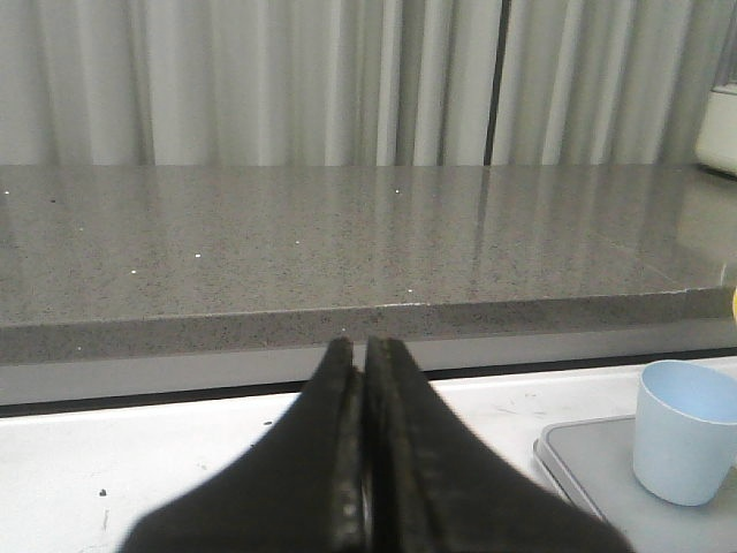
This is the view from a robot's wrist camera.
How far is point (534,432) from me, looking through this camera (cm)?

Around 53.7 cm

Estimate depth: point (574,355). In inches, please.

Around 25.4 in

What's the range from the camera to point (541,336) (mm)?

Around 623 mm

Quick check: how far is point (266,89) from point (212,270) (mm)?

Around 528 mm

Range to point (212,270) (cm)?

Around 63.5 cm

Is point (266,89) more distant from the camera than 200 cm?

No

